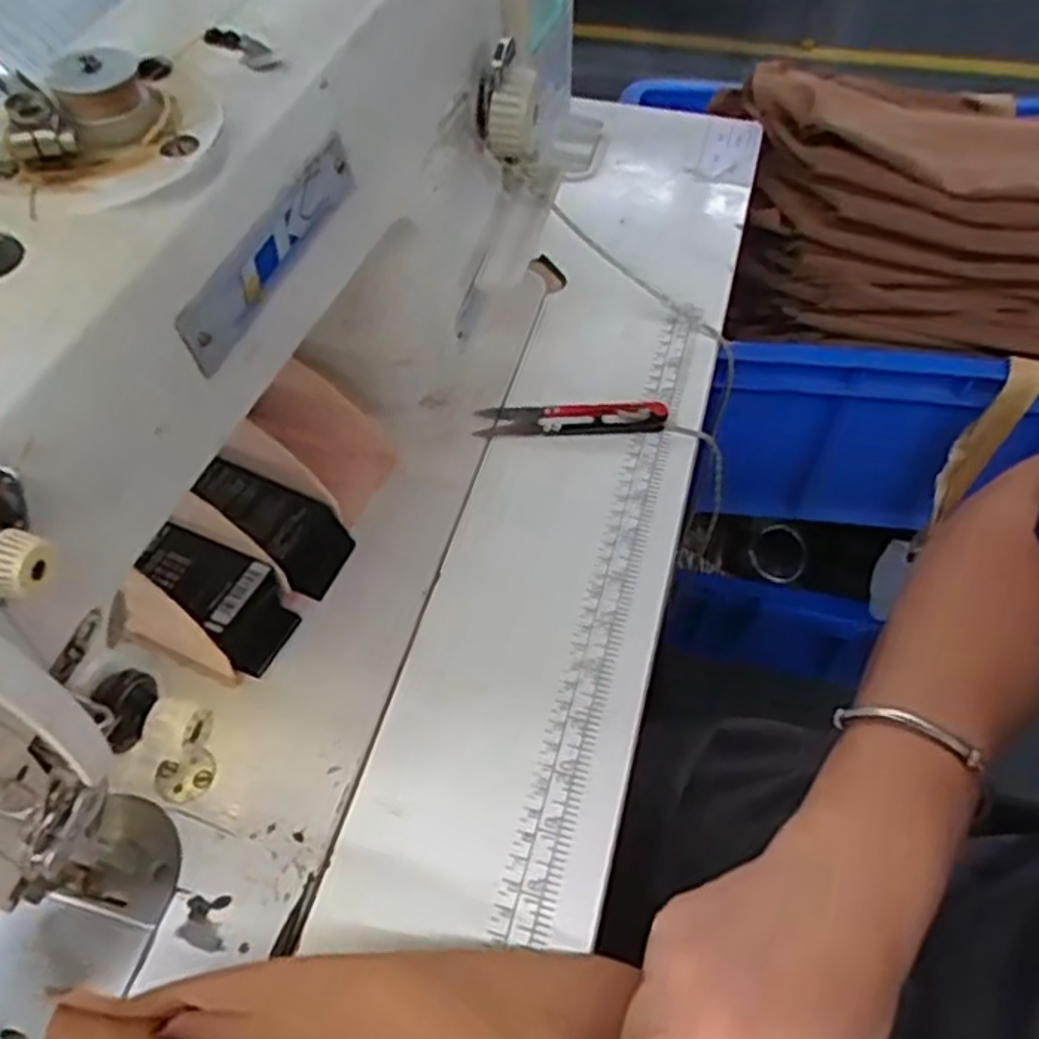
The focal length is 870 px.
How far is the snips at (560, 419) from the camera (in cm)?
48.9
